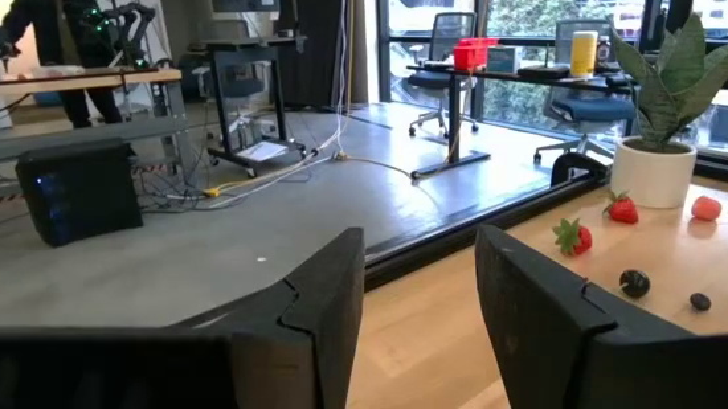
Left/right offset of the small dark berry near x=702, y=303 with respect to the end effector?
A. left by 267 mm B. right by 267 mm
B
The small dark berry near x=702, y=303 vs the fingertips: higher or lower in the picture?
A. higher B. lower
B
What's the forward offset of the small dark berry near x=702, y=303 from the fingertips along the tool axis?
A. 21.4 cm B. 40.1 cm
A
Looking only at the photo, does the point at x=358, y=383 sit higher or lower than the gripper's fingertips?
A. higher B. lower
B
